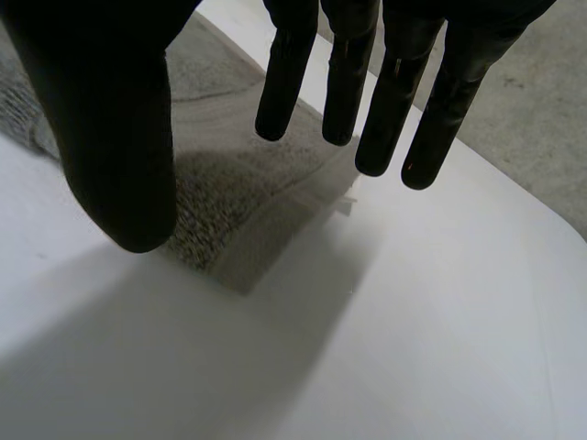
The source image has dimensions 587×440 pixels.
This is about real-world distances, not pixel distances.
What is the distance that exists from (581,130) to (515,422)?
0.506 metres

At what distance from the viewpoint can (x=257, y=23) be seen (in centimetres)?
47.7

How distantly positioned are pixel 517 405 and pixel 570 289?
21.8 cm

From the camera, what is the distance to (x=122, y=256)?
0.138 metres

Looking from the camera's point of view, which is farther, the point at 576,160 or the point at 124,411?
the point at 576,160

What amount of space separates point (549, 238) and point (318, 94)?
13.15 inches

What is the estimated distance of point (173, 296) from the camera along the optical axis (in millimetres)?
137

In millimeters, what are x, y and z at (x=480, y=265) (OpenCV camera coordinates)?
(147, 37, 278)

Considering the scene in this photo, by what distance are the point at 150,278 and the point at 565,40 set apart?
0.612 meters

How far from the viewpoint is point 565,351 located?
254mm

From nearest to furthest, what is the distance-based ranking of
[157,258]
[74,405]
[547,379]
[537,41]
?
[74,405], [157,258], [547,379], [537,41]

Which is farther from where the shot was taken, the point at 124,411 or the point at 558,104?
the point at 558,104

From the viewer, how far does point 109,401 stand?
0.105 metres

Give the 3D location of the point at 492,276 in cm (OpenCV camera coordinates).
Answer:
(15.5, 4.6, 27.6)

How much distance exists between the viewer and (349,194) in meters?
0.256

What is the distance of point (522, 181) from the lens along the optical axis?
57.4 centimetres

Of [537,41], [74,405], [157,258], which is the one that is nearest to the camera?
[74,405]

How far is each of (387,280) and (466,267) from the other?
0.300 feet

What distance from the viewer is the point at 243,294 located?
0.504ft

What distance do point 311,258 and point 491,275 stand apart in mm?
168

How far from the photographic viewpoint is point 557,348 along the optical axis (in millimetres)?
252

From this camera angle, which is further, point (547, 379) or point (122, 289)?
point (547, 379)

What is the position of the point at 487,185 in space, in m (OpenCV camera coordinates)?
(0.256, -0.041, 0.466)
